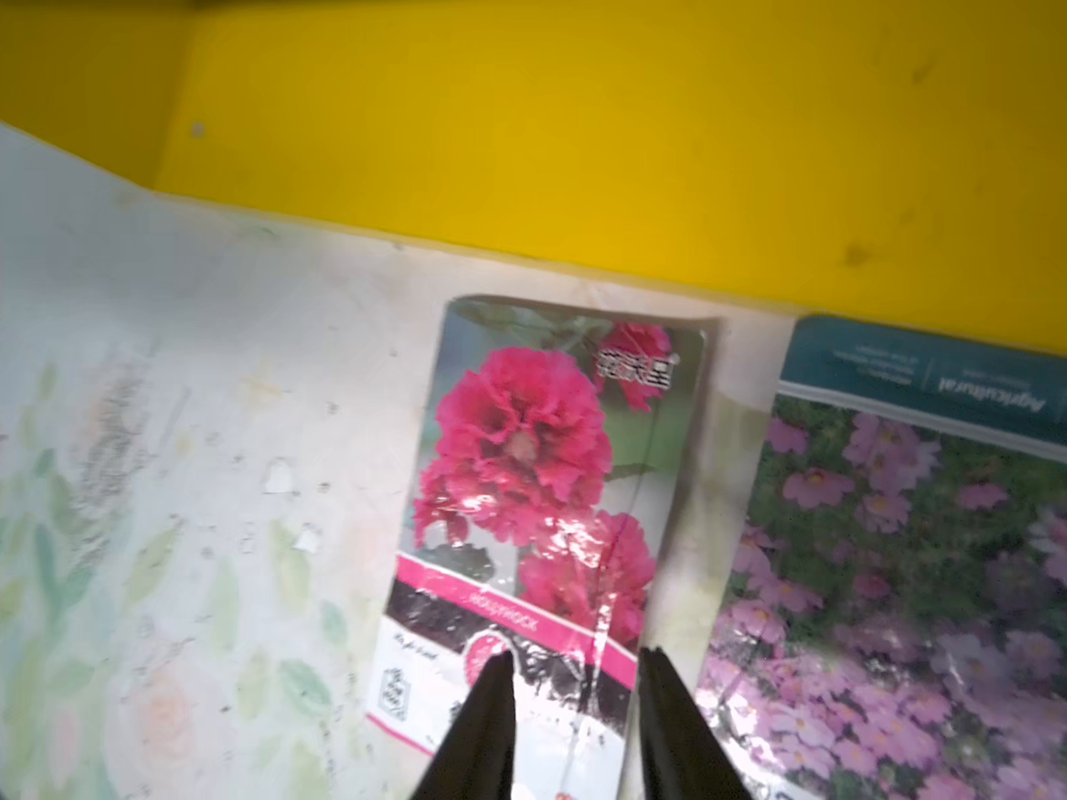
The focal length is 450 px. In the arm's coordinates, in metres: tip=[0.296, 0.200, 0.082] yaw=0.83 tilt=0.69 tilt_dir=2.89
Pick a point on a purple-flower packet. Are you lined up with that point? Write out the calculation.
Purple-flower packet: at (957, 554)
Spot straight below the gripper: (636, 597)
Gap right in the image ≈ 0.090 m
Gap up in the image ≈ 0.020 m
Image right, in the arm's axes = (cos(yaw), sin(yaw)) = (cos(0.83), sin(0.83)) = (0.675, 0.738)
Image up, in the arm's axes = (-sin(yaw), cos(yaw)) = (-0.738, 0.675)
Move = gap right × image right + gap up × image up = 0.090 × (0.675, 0.738) + 0.020 × (-0.738, 0.675) = (0.046, 0.080) m
New position = tip + move = (0.296, 0.200) + (0.046, 0.080) = (0.342, 0.280) m
Distance to move = √(0.046² + 0.080²) = 0.092 m
Lined up (within 0.02 m)? 0.092 ≥ 0.02, so no
